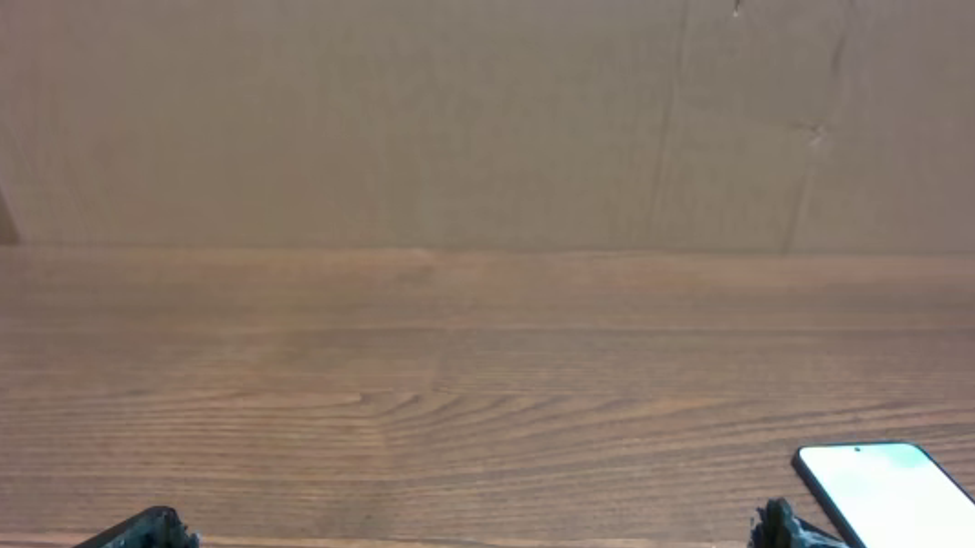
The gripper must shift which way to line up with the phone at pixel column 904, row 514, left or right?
Right
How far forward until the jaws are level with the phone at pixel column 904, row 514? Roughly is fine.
About 16 cm
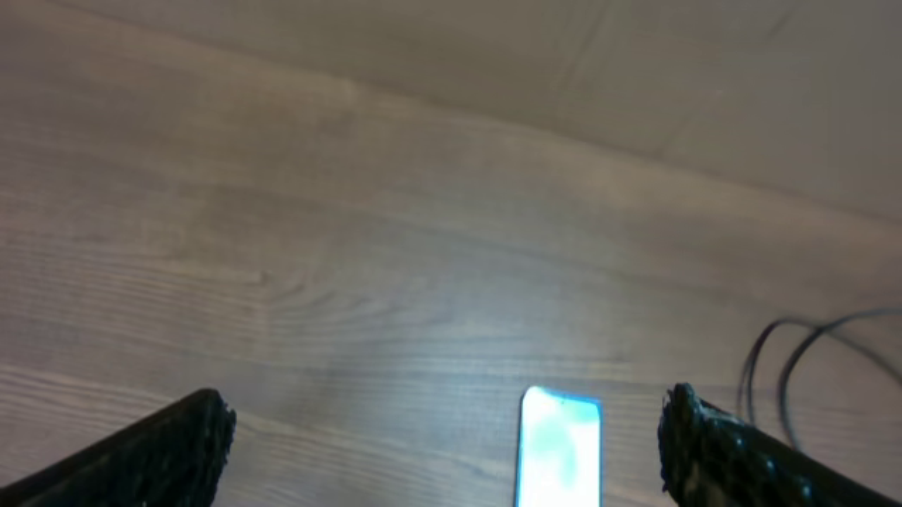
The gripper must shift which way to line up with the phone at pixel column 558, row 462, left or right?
Right
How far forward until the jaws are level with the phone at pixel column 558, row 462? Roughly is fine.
About 21 cm
